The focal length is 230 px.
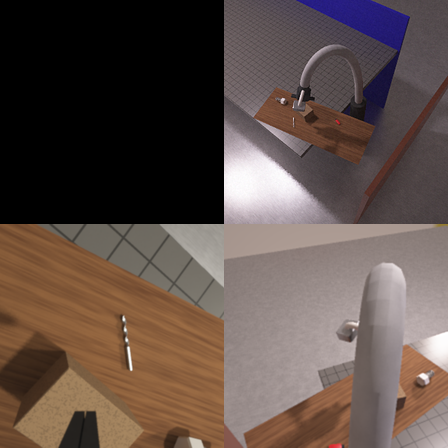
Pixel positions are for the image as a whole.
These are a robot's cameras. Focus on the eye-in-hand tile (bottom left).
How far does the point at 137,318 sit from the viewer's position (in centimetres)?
23.8

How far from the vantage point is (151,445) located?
26.7cm

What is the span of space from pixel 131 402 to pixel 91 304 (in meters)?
0.115

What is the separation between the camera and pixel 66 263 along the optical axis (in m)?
0.213

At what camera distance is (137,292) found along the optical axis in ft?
0.768

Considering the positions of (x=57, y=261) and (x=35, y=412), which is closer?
(x=35, y=412)

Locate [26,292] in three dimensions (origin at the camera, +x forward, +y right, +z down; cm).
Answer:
(20.9, -7.8, -4.0)

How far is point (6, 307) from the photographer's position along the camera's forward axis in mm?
206

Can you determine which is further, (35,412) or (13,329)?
(13,329)

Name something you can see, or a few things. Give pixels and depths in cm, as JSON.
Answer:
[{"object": "box", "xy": [68, 396], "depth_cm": 17.5}]

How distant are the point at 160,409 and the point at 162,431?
0.093 feet

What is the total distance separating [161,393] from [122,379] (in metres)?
0.051

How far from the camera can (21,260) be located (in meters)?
0.203

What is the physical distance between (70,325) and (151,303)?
0.087 meters

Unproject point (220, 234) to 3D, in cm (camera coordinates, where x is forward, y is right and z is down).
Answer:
(101.0, 47.8, -45.0)

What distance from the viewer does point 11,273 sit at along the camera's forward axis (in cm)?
20.3

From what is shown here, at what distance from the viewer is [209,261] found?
3.342 ft
